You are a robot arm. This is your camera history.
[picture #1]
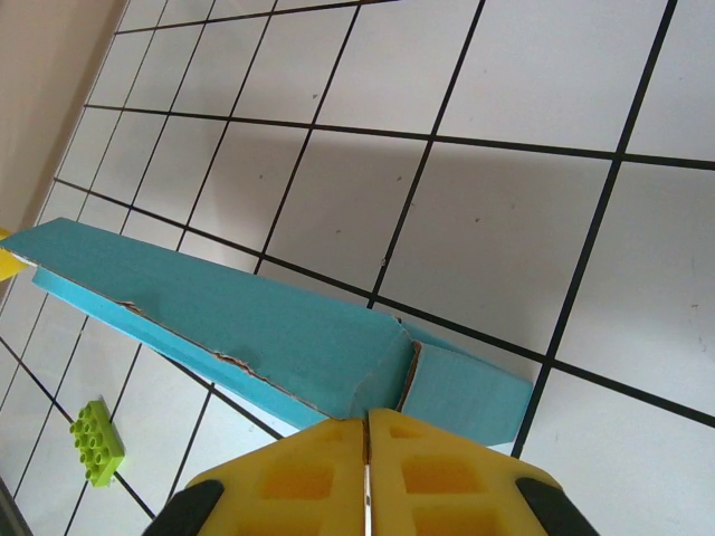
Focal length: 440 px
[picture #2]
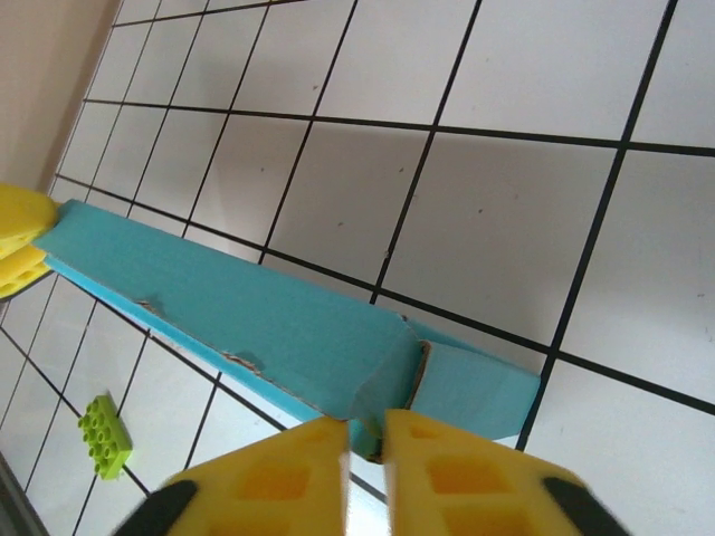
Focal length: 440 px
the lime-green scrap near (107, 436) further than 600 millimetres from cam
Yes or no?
No
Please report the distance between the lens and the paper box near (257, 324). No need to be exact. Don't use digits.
One hundred nine millimetres
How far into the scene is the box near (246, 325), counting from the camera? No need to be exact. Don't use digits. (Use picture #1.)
One hundred twenty-one millimetres
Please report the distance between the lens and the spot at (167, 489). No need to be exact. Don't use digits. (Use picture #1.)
Three hundred nine millimetres
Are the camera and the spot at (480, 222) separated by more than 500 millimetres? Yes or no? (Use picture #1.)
No
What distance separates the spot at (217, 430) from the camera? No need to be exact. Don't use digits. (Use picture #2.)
Three hundred one millimetres
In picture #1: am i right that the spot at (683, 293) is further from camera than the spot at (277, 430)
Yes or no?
No
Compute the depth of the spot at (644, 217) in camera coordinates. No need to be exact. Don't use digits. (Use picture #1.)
One hundred ninety-one millimetres
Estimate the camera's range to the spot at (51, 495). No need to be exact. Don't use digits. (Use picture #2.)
Three hundred ninety-six millimetres
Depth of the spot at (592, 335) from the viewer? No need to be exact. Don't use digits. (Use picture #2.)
One hundred ninety-one millimetres
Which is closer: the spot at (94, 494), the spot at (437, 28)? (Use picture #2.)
The spot at (437, 28)
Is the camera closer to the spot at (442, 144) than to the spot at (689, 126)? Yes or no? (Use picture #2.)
No
